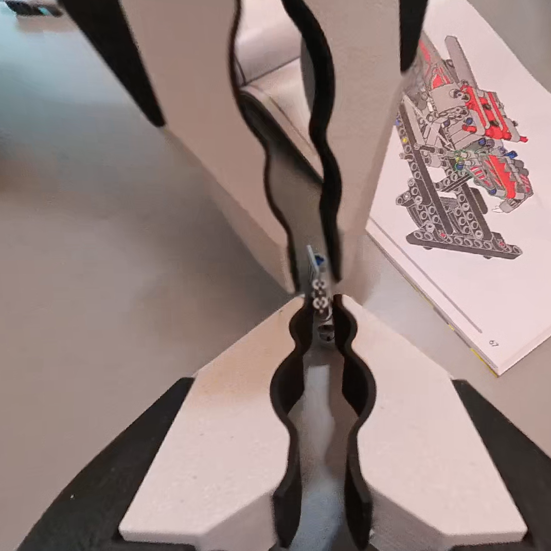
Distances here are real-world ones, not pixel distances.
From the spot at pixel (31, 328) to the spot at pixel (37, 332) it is 4 millimetres.
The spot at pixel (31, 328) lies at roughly 185 millimetres from the camera.
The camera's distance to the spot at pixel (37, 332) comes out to 184 millimetres.
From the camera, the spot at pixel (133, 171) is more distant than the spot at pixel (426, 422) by 146 millimetres.
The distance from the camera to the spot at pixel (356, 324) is 111 millimetres.
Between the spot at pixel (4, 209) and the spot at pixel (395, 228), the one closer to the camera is the spot at pixel (395, 228).
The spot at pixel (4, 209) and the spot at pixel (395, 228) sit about 184 millimetres from each other.
